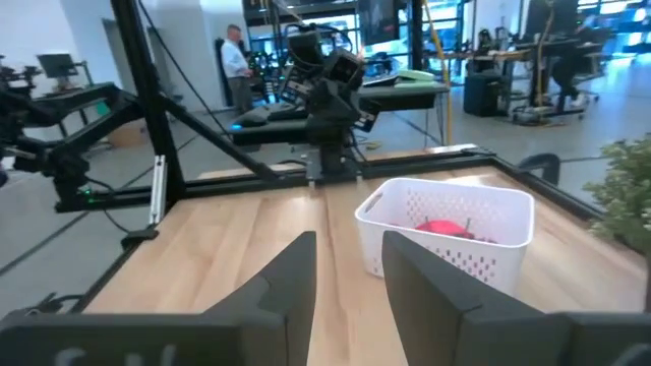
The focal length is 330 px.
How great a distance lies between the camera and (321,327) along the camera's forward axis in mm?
357

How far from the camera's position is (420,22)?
1.32 meters

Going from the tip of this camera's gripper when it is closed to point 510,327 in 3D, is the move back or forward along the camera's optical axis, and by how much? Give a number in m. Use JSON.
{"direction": "back", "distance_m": 0.063}

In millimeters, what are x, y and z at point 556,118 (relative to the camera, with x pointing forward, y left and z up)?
(3864, -2775, 796)

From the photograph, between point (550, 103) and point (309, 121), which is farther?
point (550, 103)

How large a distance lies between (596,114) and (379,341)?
15.982 feet

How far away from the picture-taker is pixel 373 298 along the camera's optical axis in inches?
15.39

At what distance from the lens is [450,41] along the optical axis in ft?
14.53

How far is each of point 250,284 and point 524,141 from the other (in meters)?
3.78

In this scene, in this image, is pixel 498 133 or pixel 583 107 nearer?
pixel 498 133

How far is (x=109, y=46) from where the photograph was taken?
473.7 centimetres

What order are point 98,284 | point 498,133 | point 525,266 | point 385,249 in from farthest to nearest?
1. point 498,133
2. point 98,284
3. point 525,266
4. point 385,249

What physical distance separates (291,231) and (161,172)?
329mm

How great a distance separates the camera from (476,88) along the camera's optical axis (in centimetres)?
433.9

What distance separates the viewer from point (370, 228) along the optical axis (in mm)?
394

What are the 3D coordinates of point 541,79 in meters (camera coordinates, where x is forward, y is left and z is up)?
(3.788, -2.543, 1.228)

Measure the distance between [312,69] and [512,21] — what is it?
460.5cm

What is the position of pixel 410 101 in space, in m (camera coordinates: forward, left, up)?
(1.003, -0.268, 0.257)

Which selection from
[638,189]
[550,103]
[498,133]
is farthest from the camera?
[550,103]

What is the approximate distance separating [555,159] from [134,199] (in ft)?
2.97

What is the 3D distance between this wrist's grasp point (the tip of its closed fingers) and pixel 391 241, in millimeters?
15

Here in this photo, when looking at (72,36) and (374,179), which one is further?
(72,36)

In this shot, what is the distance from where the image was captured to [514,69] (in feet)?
13.76

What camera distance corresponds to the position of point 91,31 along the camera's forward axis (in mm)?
4423

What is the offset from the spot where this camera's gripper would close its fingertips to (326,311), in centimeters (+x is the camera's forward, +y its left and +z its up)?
(27.0, 0.7, -12.7)

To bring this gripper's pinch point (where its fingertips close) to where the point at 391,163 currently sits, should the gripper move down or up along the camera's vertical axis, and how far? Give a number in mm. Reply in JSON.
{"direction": "up", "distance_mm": 73}

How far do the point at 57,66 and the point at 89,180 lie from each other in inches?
180.16
